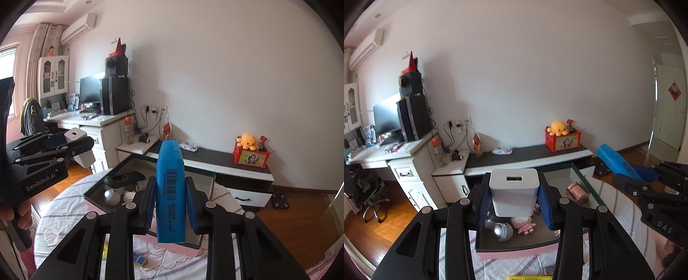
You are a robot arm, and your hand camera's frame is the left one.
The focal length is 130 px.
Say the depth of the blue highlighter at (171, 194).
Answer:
about 98 millimeters
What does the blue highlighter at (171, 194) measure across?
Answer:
about 23 millimeters
